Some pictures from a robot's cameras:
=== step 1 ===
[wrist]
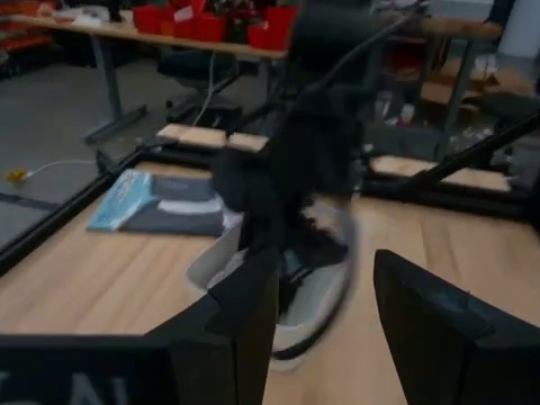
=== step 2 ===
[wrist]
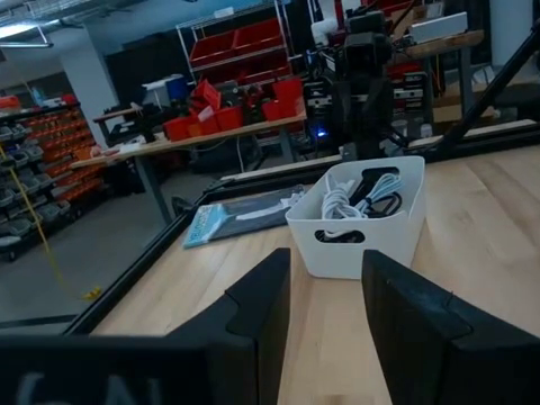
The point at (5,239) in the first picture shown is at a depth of 1.96 metres.
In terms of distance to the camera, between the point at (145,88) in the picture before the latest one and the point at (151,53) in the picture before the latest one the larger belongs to the point at (151,53) in the picture before the latest one.
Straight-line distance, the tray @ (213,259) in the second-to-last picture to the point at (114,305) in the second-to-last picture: 0.14 metres.
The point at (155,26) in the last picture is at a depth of 5.35 metres.
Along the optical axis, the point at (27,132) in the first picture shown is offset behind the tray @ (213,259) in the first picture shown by 2.63 metres.
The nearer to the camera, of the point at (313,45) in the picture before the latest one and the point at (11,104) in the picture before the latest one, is the point at (313,45) in the picture before the latest one.
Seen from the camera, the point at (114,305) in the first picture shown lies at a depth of 0.44 metres.
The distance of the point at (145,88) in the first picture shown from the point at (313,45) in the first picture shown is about 3.99 metres.
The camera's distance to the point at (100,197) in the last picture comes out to 5.01 metres.
